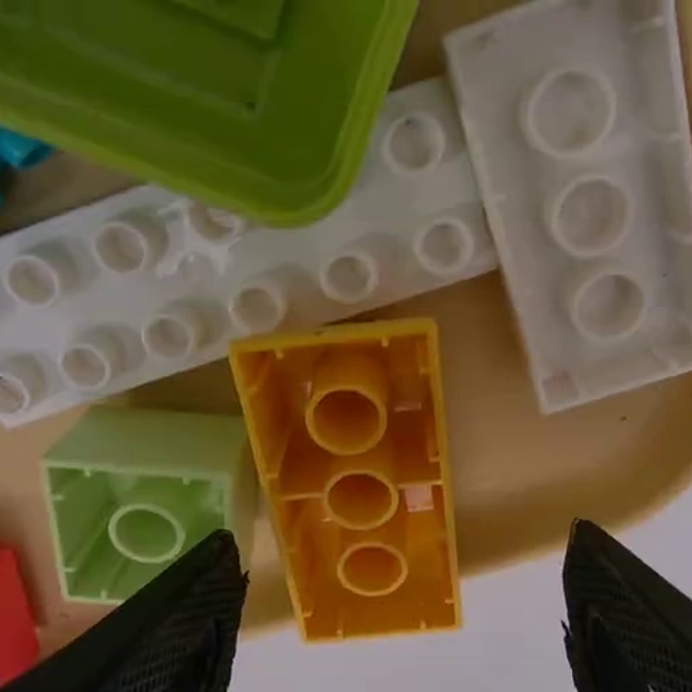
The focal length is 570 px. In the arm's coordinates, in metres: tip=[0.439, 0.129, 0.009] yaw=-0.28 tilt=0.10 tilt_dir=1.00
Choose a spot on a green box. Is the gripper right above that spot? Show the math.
Green box: pixel (107, 92)
Where the gripper would land: (401, 522)
Offset right in the image ≈ -0.031 m
Offset up in the image ≈ 0.070 m
Image right, in the arm's axes = (cos(yaw), sin(yaw)) = (cos(-0.28), sin(-0.28)) = (0.961, -0.276)
Image up, in the arm's axes = (-sin(yaw), cos(yaw)) = (0.276, 0.961)
Move = offset right × image right + offset up × image up = -0.031 × (0.961, -0.276) + 0.070 × (0.276, 0.961) = (-0.010, 0.076) m
New position = tip + move = (0.439, 0.129) + (-0.010, 0.076) = (0.429, 0.205) m
Length of the move = √((-0.010)² + 0.076²) = 0.077 m
Lined up (within 0.02 m)? 0.077 ≥ 0.02, so no
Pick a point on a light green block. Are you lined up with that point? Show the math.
Light green block: pixel (143, 483)
Where the gripper would land: (401, 522)
Offset right in the image ≈ -0.045 m
Offset up in the image ≈ 0.009 m
Image right, in the arm's axes = (cos(yaw), sin(yaw)) = (cos(-0.28), sin(-0.28)) = (0.961, -0.276)
Image up, in the arm's axes = (-sin(yaw), cos(yaw)) = (0.276, 0.961)
Move = offset right × image right + offset up × image up = -0.045 × (0.961, -0.276) + 0.009 × (0.276, 0.961) = (-0.041, 0.021) m
New position = tip + move = (0.439, 0.129) + (-0.041, 0.021) = (0.398, 0.150) m
Length of the move = √((-0.041)² + 0.021²) = 0.046 m
Lined up (within 0.02 m)? 0.046 ≥ 0.02, so no
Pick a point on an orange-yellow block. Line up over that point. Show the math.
Orange-yellow block: pixel (345, 410)
Where the gripper would land: (401, 522)
Offset right in the image ≈ -0.009 m
Offset up in the image ≈ 0.023 m
Image right, in the arm's axes = (cos(yaw), sin(yaw)) = (cos(-0.28), sin(-0.28)) = (0.961, -0.276)
Image up, in the arm's axes = (-sin(yaw), cos(yaw)) = (0.276, 0.961)
Move = offset right × image right + offset up × image up = -0.009 × (0.961, -0.276) + 0.023 × (0.276, 0.961) = (-0.002, 0.025) m
New position = tip + move = (0.439, 0.129) + (-0.002, 0.025) = (0.437, 0.154) m
Length of the move = √((-0.002)² + 0.025²) = 0.025 m
Lined up before the move (within 0.02 m)? 0.025 ≥ 0.02, so no
